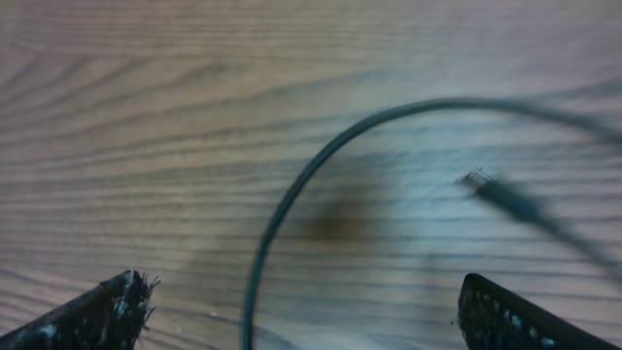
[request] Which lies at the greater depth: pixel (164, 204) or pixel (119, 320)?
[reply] pixel (164, 204)
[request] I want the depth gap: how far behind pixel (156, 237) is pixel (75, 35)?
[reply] 24 mm
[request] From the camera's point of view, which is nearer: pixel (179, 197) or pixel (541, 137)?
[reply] pixel (541, 137)
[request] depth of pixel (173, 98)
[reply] 164 mm
